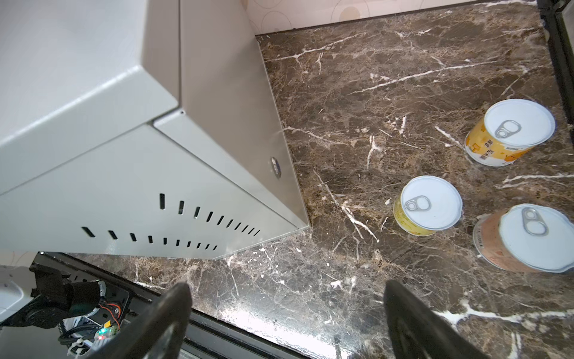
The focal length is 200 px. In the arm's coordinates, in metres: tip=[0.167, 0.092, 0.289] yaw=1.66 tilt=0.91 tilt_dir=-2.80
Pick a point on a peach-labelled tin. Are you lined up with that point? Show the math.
Peach-labelled tin: at (523, 238)
Where the gripper would land if lowered straight down: (335, 275)
Offset right in the image: about 0.234 m
Offset up in the image: about 0.039 m
Image right, in the arm's axes = (cos(yaw), sin(yaw)) = (cos(1.66), sin(1.66)) = (-0.089, 0.996)
Image up, in the arm's axes = (-sin(yaw), cos(yaw)) = (-0.996, -0.089)
Move = offset right * image right + offset up * image up = 0.234 * (-0.089, 0.996) + 0.039 * (-0.996, -0.089) = (-0.060, 0.230) m
Goal = tip + move = (0.167, 0.092) + (-0.060, 0.230) = (0.107, 0.322) m
Distance to move = sqrt((-0.060)^2 + 0.230^2) = 0.238 m
Lined up (within 0.02 m)? 0.238 >= 0.02, so no
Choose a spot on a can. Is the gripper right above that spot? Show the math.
Can: at (427, 208)
Where the gripper would land if lowered straight down: (335, 275)
Offset right in the image: about 0.143 m
Offset up in the image: about 0.083 m
Image right, in the arm's axes = (cos(yaw), sin(yaw)) = (cos(1.66), sin(1.66)) = (-0.089, 0.996)
Image up, in the arm's axes = (-sin(yaw), cos(yaw)) = (-0.996, -0.089)
Move = offset right * image right + offset up * image up = 0.143 * (-0.089, 0.996) + 0.083 * (-0.996, -0.089) = (-0.095, 0.135) m
Goal = tip + move = (0.167, 0.092) + (-0.095, 0.135) = (0.072, 0.227) m
Distance to move = sqrt((-0.095)^2 + 0.135^2) = 0.165 m
Lined up (within 0.02 m)? 0.165 >= 0.02, so no
